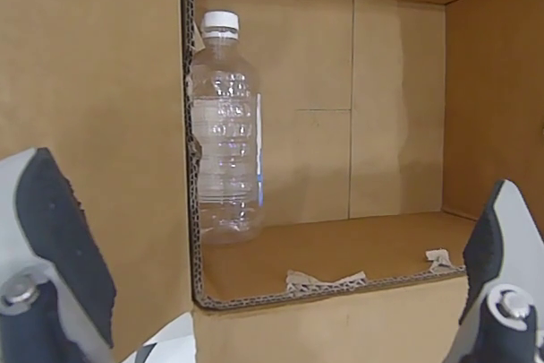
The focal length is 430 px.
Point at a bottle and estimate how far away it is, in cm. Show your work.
Pixel: (224, 82)
Opposite edges: (224, 10), (229, 242)
Size in the image = √((229 - 224)² + (242 - 10)²) = 232 px
True size ≈ 18.4 cm
Depth = focal length × true size / size in the image = 430 × 18.4 / 232 = 34.1 cm
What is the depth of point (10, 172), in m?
0.09
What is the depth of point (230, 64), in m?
0.34
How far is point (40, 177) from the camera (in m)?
0.10
